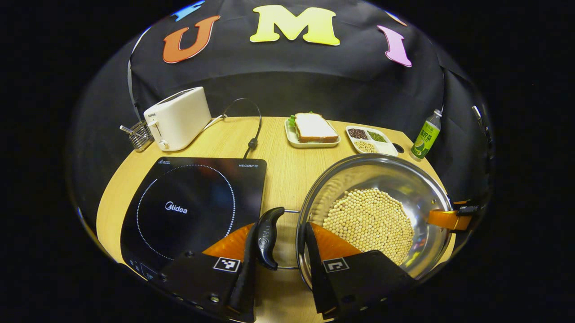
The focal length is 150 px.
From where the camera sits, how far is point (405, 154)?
352 millimetres

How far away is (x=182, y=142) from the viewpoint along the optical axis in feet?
1.048

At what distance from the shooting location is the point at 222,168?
0.753 feet

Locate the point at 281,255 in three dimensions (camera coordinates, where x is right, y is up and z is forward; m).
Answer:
(-0.007, -0.147, 0.166)

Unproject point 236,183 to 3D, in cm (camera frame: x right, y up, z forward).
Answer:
(-7.6, -3.3, 20.9)

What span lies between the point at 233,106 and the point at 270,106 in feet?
0.513

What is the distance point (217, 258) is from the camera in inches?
2.58

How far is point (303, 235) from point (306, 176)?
178mm

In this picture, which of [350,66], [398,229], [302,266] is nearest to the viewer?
[302,266]

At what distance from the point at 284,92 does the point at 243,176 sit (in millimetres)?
440

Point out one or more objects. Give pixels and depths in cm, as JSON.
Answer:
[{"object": "toaster", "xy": [177, 119], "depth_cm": 27.8}, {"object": "induction cooktop", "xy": [193, 206], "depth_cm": 16.7}, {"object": "pot", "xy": [381, 180], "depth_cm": 21.6}]

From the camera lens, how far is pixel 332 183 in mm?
192

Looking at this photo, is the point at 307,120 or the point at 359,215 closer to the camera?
the point at 359,215

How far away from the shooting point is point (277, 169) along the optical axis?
0.984ft

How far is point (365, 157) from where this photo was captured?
0.661 feet

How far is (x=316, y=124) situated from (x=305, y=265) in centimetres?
36.7

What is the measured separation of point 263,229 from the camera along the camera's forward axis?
12.3cm

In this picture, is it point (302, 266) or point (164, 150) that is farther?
point (164, 150)
